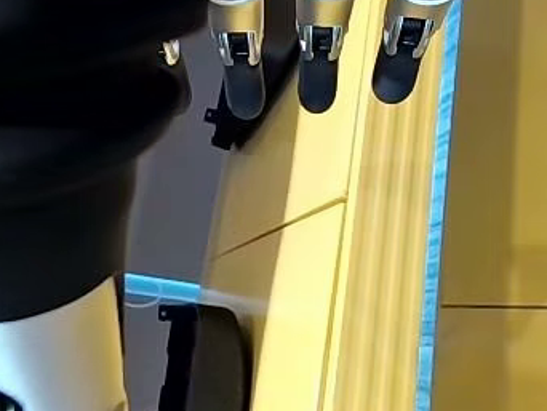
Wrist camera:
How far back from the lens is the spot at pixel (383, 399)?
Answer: 9 in
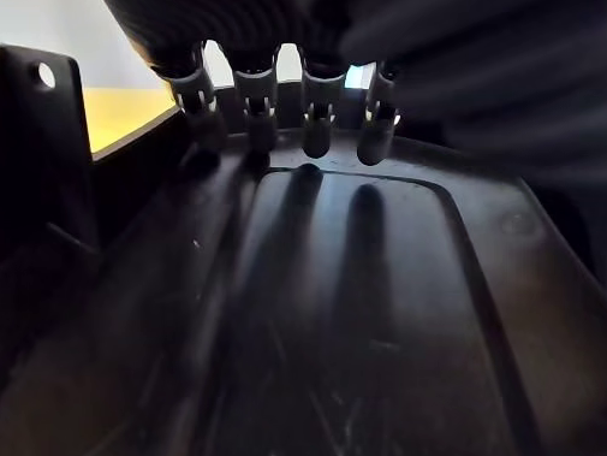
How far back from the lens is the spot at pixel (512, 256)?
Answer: 5 in
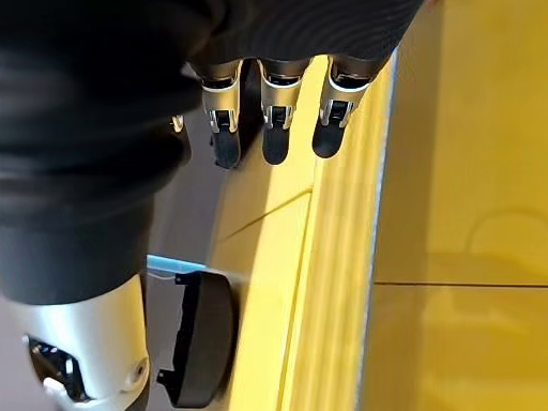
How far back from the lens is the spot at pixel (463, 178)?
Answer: 15 in
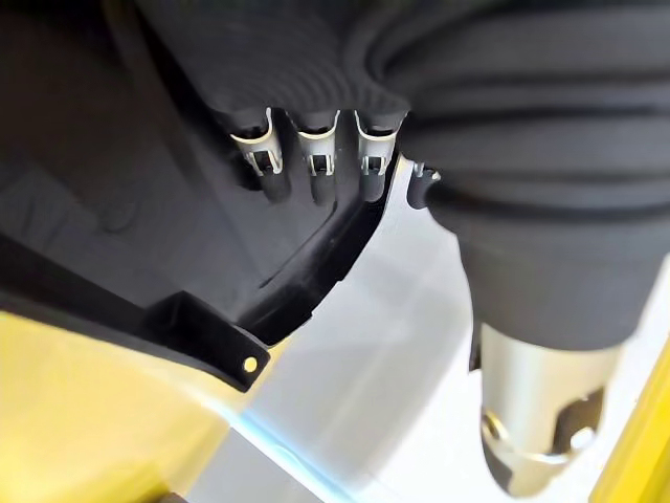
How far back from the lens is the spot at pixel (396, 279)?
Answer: 24 in
